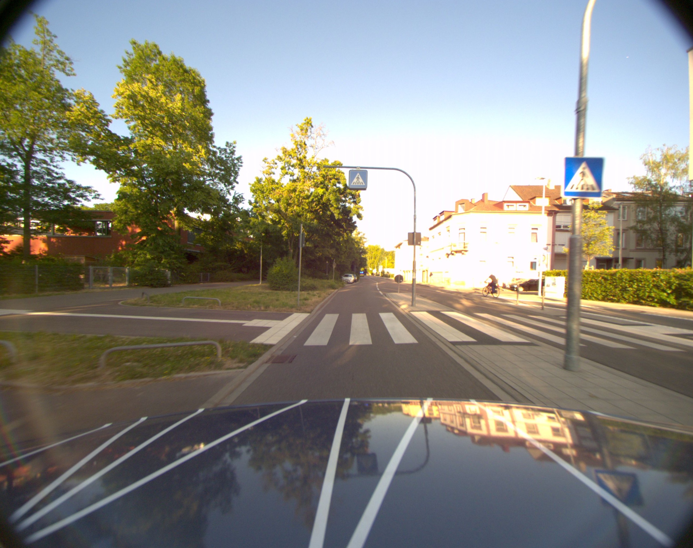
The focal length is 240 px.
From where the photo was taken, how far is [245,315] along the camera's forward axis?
30.3ft

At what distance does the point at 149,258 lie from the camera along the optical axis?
813 inches

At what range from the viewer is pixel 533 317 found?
31.2 ft

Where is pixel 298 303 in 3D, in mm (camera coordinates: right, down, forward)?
(-2430, 1334, 12075)

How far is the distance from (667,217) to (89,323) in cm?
4897

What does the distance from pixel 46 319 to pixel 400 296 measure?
48.7 feet

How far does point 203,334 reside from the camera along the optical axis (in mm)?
6492

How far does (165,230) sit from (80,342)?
1921cm

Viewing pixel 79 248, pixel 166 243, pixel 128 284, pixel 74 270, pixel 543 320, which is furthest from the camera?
pixel 79 248

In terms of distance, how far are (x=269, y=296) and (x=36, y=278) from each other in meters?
11.8

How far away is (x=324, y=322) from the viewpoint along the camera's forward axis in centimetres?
845

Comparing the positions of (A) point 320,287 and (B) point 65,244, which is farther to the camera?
(B) point 65,244

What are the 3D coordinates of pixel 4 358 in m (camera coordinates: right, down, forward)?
(-5.01, 1.20, 3.55)

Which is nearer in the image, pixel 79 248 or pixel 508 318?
pixel 508 318

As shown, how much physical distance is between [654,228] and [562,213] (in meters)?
12.1

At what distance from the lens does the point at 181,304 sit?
10.6m

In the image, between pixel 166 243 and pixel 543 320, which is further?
pixel 166 243

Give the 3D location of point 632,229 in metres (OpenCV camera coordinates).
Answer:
(35.54, -5.86, 30.33)

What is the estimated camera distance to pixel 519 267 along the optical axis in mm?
30252

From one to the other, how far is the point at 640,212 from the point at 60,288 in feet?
186

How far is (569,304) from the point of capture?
517 inches

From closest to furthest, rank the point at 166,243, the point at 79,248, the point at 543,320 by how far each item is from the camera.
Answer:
1. the point at 543,320
2. the point at 166,243
3. the point at 79,248

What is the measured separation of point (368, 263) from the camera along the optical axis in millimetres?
79369
